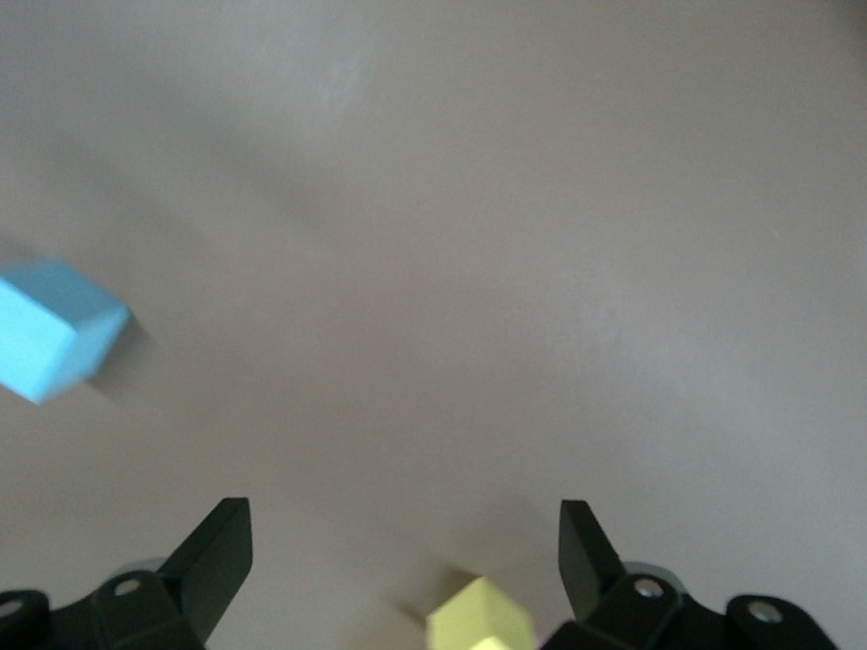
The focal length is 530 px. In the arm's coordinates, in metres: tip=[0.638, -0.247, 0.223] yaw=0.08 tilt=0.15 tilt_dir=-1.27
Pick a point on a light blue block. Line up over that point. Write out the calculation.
Light blue block: pixel (61, 324)
Spot straight below the gripper: (413, 342)
Error right in the picture ≈ -0.213 m
Error up in the picture ≈ 0.032 m
Picture right, in the arm's axes = (cos(yaw), sin(yaw)) = (cos(0.08), sin(0.08)) = (0.997, 0.080)
Picture up, in the arm's axes = (-sin(yaw), cos(yaw)) = (-0.080, 0.997)
Move = error right · picture right + error up · picture up = -0.213 · (0.997, 0.080) + 0.032 · (-0.080, 0.997) = (-0.215, 0.015) m
Goal = tip + move = (0.638, -0.247) + (-0.215, 0.015) = (0.423, -0.232) m
Length of the move = √((-0.215)² + 0.015²) = 0.216 m
Lined up before the move (within 0.02 m)? 0.216 ≥ 0.02, so no
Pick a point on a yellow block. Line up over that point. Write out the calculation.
Yellow block: pixel (480, 619)
Spot straight below the gripper: (413, 342)
Error right in the picture ≈ 0.046 m
Error up in the picture ≈ -0.212 m
Picture right, in the arm's axes = (cos(yaw), sin(yaw)) = (cos(0.08), sin(0.08)) = (0.997, 0.080)
Picture up, in the arm's axes = (-sin(yaw), cos(yaw)) = (-0.080, 0.997)
Move = error right · picture right + error up · picture up = 0.046 · (0.997, 0.080) + (-0.212) · (-0.080, 0.997) = (0.063, -0.208) m
Goal = tip + move = (0.638, -0.247) + (0.063, -0.208) = (0.701, -0.455) m
Length of the move = √(0.063² + (-0.208)²) = 0.217 m
Lined up before the move (within 0.02 m)? 0.217 ≥ 0.02, so no
